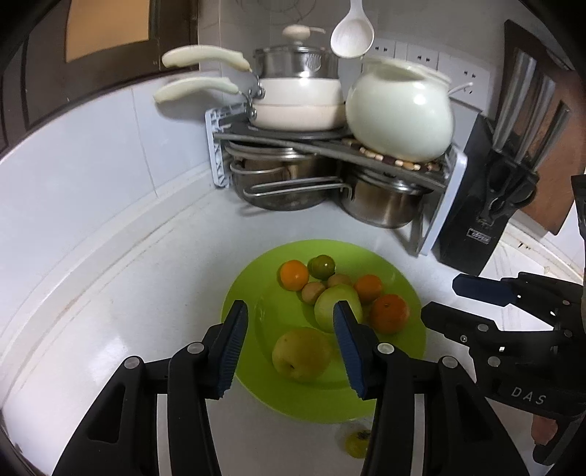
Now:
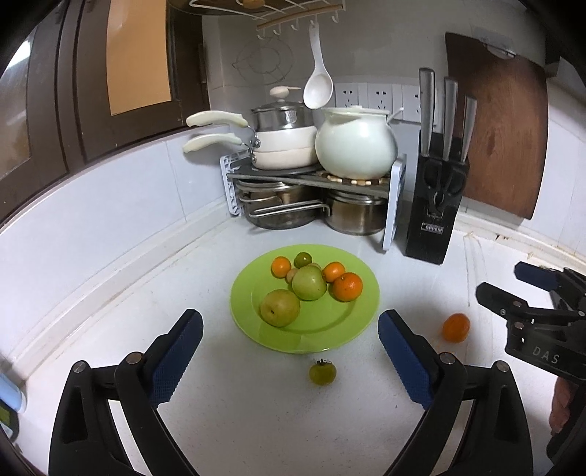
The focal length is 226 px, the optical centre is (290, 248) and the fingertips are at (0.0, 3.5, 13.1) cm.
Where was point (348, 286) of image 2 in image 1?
[395, 317]
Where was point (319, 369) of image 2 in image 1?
[358, 443]
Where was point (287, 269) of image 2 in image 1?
[304, 281]
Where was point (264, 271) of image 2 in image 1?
[268, 278]
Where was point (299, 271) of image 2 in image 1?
[326, 291]
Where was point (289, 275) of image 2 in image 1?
[307, 290]
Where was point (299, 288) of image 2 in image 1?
[329, 319]
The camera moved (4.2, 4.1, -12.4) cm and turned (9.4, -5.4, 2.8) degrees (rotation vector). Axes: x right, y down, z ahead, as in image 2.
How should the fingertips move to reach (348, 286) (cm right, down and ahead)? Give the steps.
In image 1: (395, 317)
Lens distortion: too large to triangulate
Depth by eye ≈ 29.6 cm
Right of the camera ≈ 7.8 cm
Down from the camera ≈ 5.2 cm
From the fingertips = (right, down, depth) - fingertips = (7.8, 5.2, 29.6) - (0.0, 3.5, 13.1) = (7.8, 1.7, 16.5) cm
Between the fingers? no
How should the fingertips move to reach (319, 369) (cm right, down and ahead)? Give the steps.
In image 1: (358, 443)
Lens distortion: too large to triangulate
Depth by eye ≈ 21.3 cm
Right of the camera ≈ 3.1 cm
Down from the camera ≈ 12.9 cm
From the fingertips = (right, down, depth) - fingertips = (3.1, 12.9, 21.3) - (0.0, 3.5, 13.1) = (3.1, 9.4, 8.2) cm
Between the fingers? no
